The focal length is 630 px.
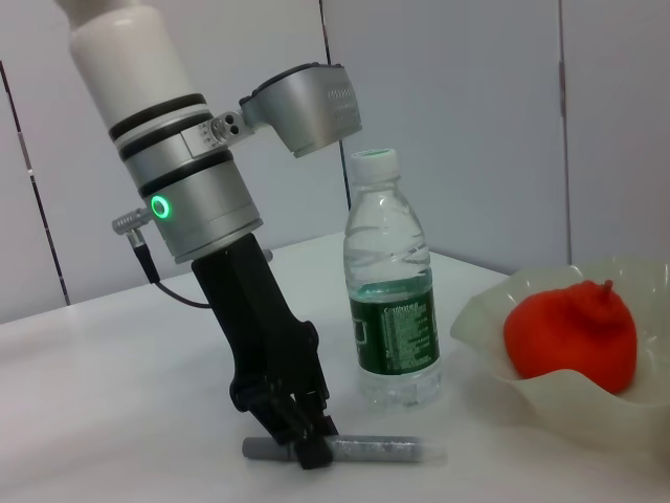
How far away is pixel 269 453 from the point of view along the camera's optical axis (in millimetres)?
395

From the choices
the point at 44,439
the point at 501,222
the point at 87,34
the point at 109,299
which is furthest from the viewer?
the point at 109,299

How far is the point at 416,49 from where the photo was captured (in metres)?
0.719

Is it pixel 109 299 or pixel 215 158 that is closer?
pixel 215 158

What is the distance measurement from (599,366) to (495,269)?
0.968ft

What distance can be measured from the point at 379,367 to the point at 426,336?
0.038 m

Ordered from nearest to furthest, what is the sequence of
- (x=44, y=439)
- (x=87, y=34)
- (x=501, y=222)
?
(x=87, y=34) < (x=44, y=439) < (x=501, y=222)

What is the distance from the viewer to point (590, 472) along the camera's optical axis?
353mm

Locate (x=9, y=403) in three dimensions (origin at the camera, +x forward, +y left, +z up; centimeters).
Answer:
(53.7, 27.8, -12.7)

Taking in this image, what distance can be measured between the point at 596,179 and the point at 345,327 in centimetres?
25.7

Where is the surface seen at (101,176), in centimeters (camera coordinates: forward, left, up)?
(78.2, 29.5, 9.3)

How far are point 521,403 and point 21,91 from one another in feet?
2.081

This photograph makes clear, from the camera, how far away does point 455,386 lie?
461mm

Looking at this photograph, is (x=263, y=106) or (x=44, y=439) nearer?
(x=263, y=106)

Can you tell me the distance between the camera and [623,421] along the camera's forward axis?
342 mm

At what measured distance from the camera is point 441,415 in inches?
16.81

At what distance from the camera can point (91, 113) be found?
76.3 centimetres

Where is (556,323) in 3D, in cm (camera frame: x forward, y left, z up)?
(41.9, -14.1, -4.6)

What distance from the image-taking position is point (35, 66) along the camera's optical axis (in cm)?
72.5

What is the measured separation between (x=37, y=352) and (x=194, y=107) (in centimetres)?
41.6

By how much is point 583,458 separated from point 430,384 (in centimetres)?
11.0

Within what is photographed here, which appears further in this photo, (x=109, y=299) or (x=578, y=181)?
(x=109, y=299)

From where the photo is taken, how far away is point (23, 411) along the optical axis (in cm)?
52.0
